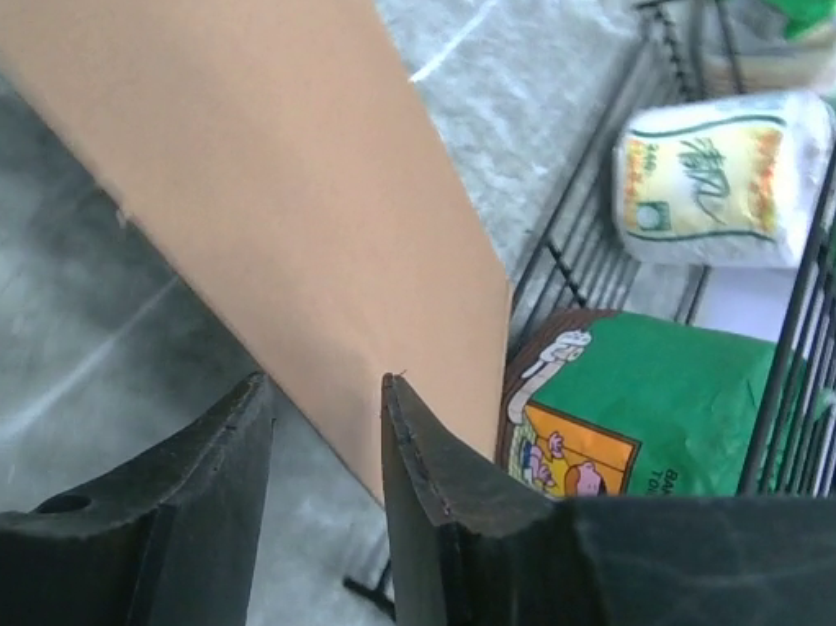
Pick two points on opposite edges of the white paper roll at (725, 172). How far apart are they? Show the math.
Actual size ≈ 9.6 cm
Endpoints: (725, 100), (725, 265)
Size in pixels = 265 - 100 = 165 px
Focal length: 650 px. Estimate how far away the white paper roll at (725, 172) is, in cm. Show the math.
Depth = focal length * actual size / size in pixels = 650 * 9.6 / 165 = 37.8 cm
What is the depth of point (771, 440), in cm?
24.2
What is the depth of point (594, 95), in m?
0.413
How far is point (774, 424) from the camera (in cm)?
24.5
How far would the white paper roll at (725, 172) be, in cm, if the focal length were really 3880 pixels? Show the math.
Depth = focal length * actual size / size in pixels = 3880 * 9.6 / 165 = 225.7 cm
